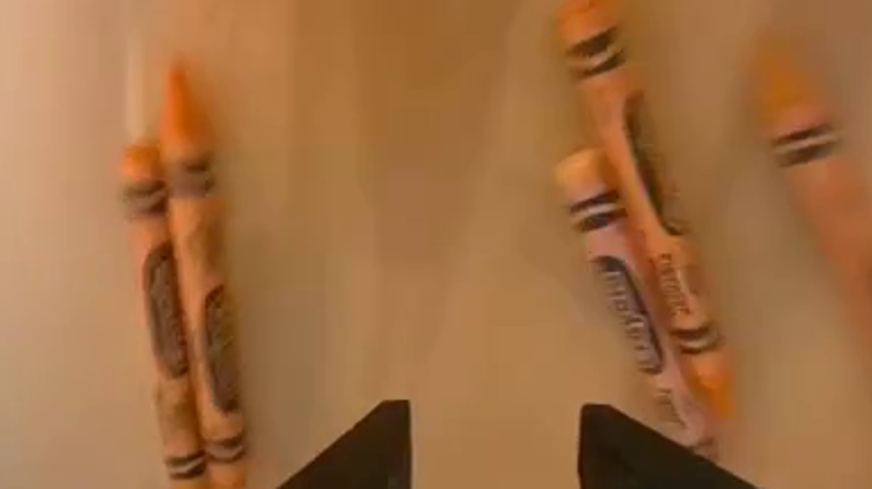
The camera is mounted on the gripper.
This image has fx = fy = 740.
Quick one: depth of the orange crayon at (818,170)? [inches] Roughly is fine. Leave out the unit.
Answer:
6
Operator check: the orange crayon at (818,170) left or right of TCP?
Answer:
right
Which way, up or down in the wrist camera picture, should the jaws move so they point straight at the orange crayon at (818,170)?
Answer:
up
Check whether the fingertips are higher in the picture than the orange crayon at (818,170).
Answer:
no
